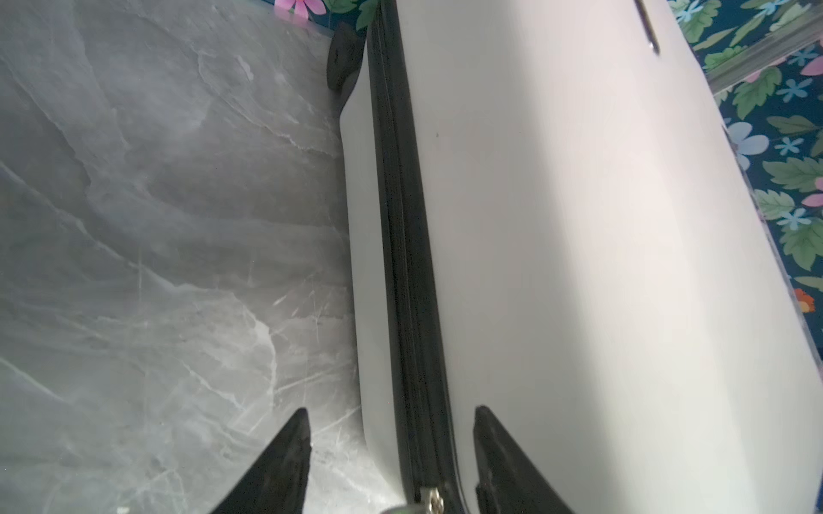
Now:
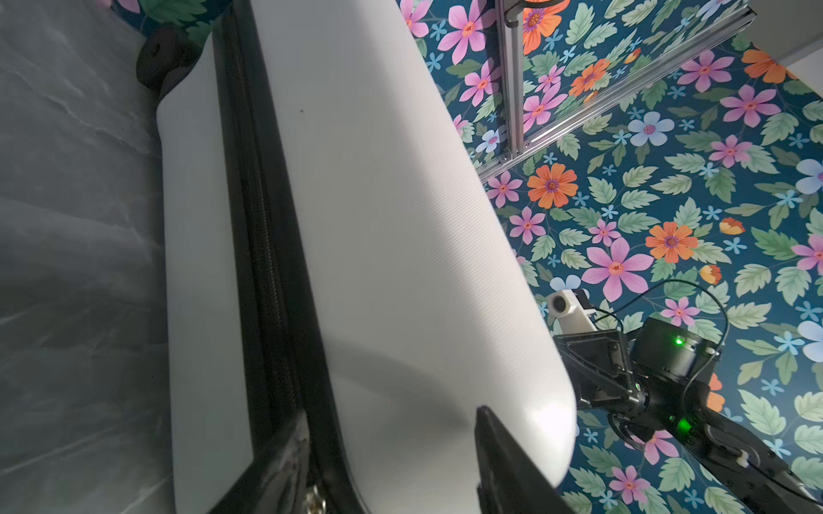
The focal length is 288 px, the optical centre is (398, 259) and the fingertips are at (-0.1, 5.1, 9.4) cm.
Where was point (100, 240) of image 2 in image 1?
[316, 239]
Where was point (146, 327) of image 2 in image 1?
[344, 301]
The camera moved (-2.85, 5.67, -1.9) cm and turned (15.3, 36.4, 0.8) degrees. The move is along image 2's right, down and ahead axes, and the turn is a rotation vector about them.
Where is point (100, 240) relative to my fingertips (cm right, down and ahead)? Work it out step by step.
Same point in image 1: (316, 239)
Lens distortion: small
Without the rotation = (316, 239) rotated by (-15.3, -36.4, -0.8) degrees = (18, 335)
Shift in y = 335 - 240 = 95 px
Pixels from centre = 335 - 259 = 76 px
Depth = (focal length * move down - pixels from centre * move ahead) / shift = (288 * 5.67 - 76 * (-1.9)) / 95 = (1632.96 - (-144.4)) / 95 = 1777.36 / 95 = 18.7 cm
Right of the camera = (x - centre x) * depth / focal length = (100 - 398) * 18.7 / 288 = -19.3 cm
Down from the camera = (y - centre y) * depth / focal length = (240 - 259) * 18.7 / 288 = -1.2 cm
From the fingertips = (right, down, depth) - fingertips = (-19.3, -1.2, 18.7) - (-0.1, 5.1, 9.4) = (-19.2, -6.3, 9.3) cm
Would closing now pinch that exact spot? no
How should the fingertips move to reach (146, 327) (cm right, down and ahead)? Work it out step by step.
Same point in image 1: (344, 301)
Lens distortion: small
Without the rotation = (344, 301) rotated by (-15.3, -36.4, -0.8) degrees = (66, 433)
Shift in y = 433 - 327 = 106 px
Pixels from centre = 433 - 259 = 174 px
Depth = (focal length * move down - pixels from centre * move ahead) / shift = (288 * 5.67 - 174 * (-1.9)) / 106 = (1632.96 - (-330.6)) / 106 = 1963.56 / 106 = 18.5 cm
Right of the camera ≈ -16.2 cm
Down from the camera ≈ 4.1 cm
From the fingertips = (right, down, depth) - fingertips = (-16.2, 4.1, 18.5) - (-0.1, 5.1, 9.4) = (-16.1, -1.0, 9.1) cm
Would closing now pinch that exact spot? no
